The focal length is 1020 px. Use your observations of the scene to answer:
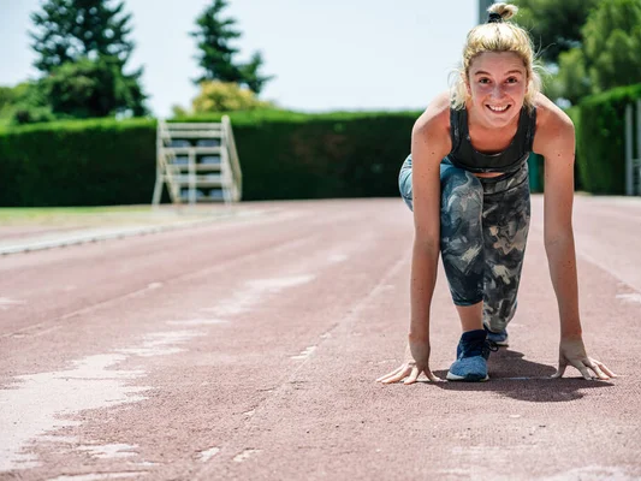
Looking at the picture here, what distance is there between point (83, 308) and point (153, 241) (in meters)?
8.52

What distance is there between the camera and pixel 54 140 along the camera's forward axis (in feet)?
128

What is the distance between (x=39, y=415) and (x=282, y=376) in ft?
3.89

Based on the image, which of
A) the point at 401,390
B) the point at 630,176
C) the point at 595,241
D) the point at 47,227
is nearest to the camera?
the point at 401,390

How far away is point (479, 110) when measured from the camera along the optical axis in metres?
4.42

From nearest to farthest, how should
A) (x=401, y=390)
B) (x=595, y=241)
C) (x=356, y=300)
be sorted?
(x=401, y=390) < (x=356, y=300) < (x=595, y=241)

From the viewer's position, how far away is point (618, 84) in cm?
5096

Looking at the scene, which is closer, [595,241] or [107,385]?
[107,385]

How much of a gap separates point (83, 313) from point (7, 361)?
6.94ft

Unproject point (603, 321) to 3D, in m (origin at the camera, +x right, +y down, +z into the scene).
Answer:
(1.80, 0.52, 6.48)

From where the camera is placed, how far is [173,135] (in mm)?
27530

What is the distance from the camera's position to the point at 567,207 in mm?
4578

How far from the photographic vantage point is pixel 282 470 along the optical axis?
10.3ft

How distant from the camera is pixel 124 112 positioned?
68.8 m

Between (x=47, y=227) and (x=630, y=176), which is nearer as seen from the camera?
(x=47, y=227)

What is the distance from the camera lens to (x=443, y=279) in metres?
9.60

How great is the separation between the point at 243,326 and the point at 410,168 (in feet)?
6.84

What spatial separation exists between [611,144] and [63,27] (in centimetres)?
4551

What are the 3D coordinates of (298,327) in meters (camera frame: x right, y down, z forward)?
(-0.14, 0.56, 6.62)

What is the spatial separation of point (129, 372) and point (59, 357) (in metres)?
0.70

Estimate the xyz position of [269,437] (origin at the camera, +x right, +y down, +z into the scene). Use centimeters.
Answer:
(-18, 69, 358)

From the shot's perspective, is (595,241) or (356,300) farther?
(595,241)

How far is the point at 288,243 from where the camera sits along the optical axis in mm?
15264
